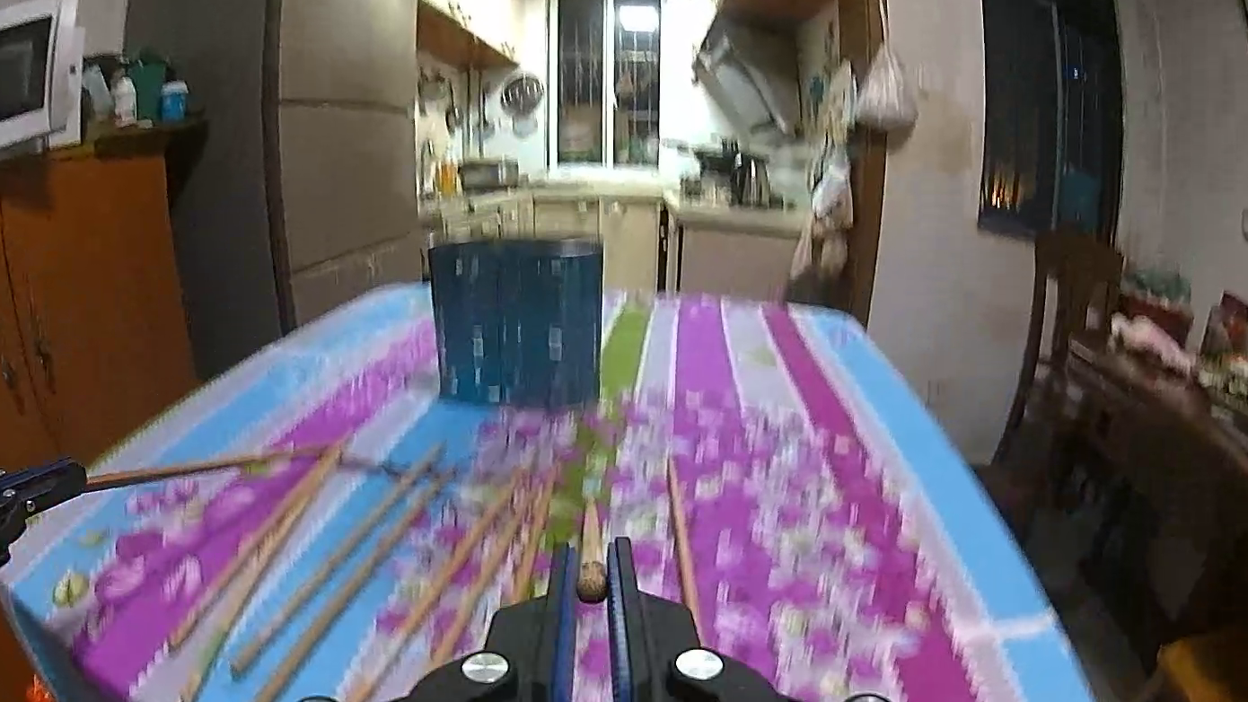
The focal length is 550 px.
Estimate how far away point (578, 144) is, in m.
3.38
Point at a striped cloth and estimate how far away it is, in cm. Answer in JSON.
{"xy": [856, 562], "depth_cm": 29.3}
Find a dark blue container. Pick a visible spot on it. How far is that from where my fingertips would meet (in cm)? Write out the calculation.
Where the fingertips would meet: pixel (597, 580), depth ≈ 12.9 cm
Dark blue container: pixel (516, 306), depth ≈ 42.4 cm
Ahead = object depth - fingertip depth = 42.4 - 12.9 = 29.5 cm
Right of the fingertips ≈ -6.1 cm
Down from the fingertips ≈ -13.2 cm
Total distance = sqrt(ahead^2 + right^2 + down^2) = sqrt(29.5^2 + (-6.1)^2 + (-13.2)^2) = 32.9 cm
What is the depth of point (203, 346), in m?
1.01
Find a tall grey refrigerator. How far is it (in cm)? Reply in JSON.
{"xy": [282, 3], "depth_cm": 67.0}
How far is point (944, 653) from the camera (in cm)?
22.4
